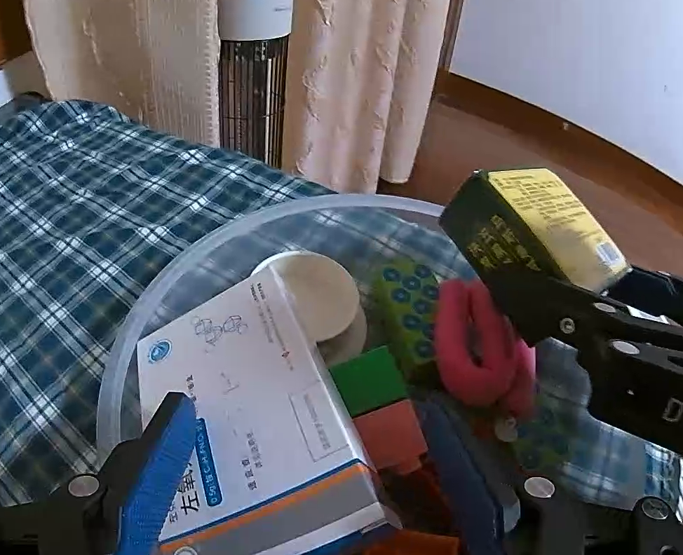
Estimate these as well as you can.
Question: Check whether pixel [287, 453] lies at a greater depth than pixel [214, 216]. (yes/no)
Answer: no

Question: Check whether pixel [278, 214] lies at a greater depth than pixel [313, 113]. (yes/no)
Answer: no

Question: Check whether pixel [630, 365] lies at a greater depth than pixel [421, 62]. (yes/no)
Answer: no

